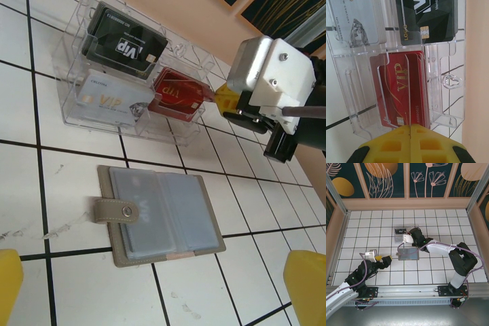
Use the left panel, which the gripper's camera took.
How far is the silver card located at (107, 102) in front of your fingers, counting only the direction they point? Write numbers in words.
Twenty-two centimetres.
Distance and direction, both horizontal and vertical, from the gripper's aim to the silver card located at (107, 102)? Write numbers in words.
Five centimetres left; zero centimetres up.
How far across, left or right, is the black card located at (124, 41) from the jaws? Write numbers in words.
Three centimetres left.
